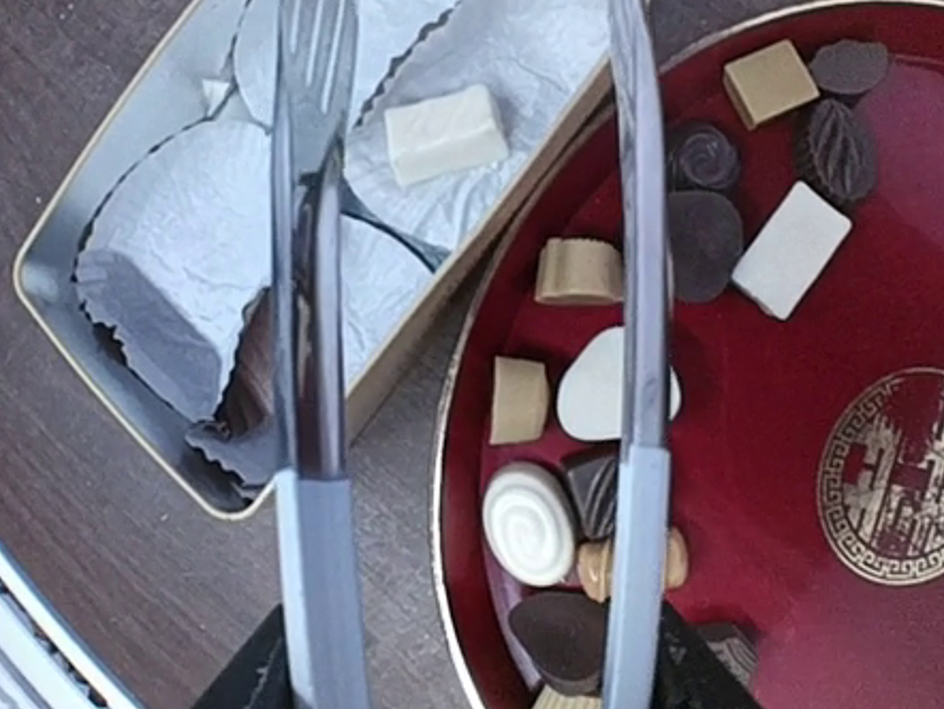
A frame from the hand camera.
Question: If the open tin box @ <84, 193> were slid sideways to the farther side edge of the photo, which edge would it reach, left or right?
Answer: right

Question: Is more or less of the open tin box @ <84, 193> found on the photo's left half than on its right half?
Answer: more

